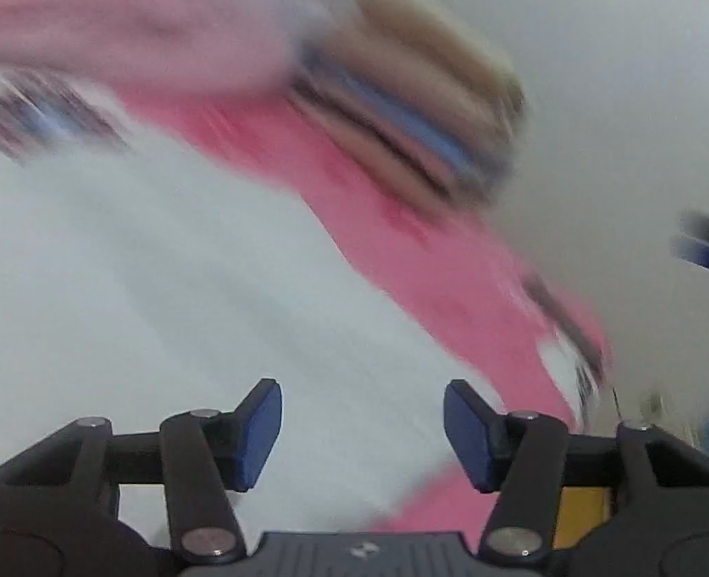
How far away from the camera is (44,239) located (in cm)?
22.8

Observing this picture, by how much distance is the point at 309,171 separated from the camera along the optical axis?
0.562m

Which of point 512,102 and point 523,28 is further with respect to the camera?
point 523,28

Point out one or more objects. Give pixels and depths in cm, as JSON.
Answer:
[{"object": "bed", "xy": [428, 239], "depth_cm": 59.9}, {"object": "white garment", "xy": [81, 295], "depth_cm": 22.2}]

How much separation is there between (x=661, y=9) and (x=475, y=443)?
1.551 meters

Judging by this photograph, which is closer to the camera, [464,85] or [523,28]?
[464,85]

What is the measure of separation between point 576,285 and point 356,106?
102.4cm

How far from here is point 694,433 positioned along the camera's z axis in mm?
1291

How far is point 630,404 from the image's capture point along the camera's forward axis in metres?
1.396

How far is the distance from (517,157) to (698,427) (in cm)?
100.5

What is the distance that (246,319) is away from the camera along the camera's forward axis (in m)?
0.275

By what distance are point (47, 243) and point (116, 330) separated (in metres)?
0.062

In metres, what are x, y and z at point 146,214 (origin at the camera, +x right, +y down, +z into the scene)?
(-0.122, -0.042, 0.282)

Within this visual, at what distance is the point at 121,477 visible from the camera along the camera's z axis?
0.088 meters

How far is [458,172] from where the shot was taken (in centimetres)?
59.9

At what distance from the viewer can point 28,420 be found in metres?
0.164

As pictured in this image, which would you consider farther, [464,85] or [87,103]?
[464,85]

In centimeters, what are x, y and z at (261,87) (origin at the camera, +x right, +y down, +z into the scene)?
(-11.4, -24.3, 59.0)
